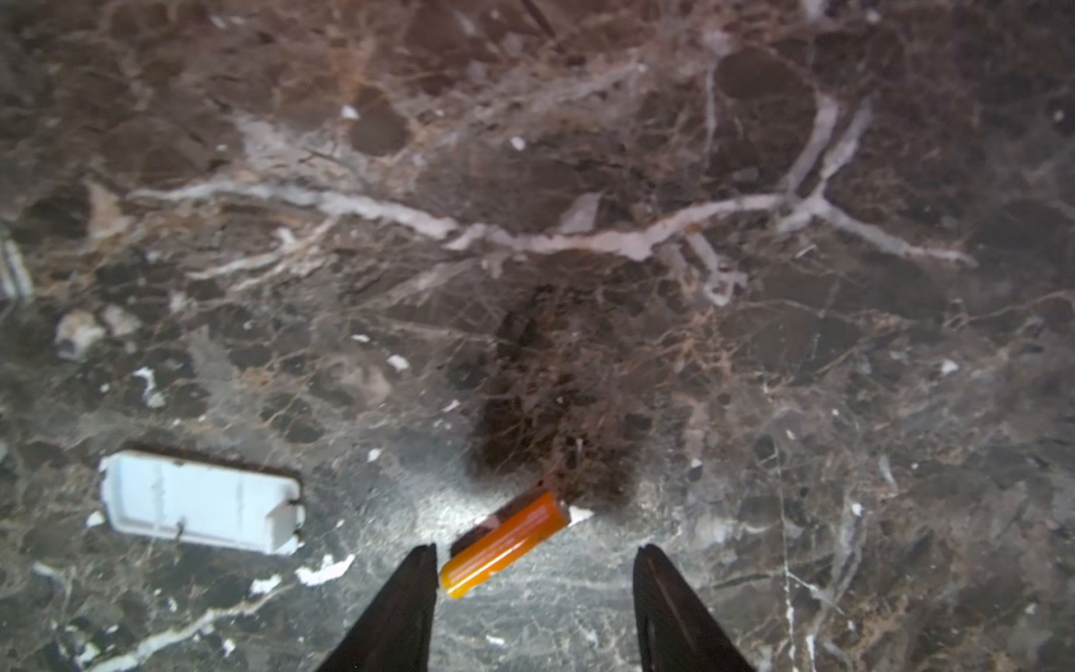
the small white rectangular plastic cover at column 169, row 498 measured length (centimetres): 6
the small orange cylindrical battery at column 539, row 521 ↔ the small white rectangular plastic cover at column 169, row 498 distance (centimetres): 12
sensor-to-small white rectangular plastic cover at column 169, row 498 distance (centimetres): 12
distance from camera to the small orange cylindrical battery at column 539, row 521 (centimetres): 11
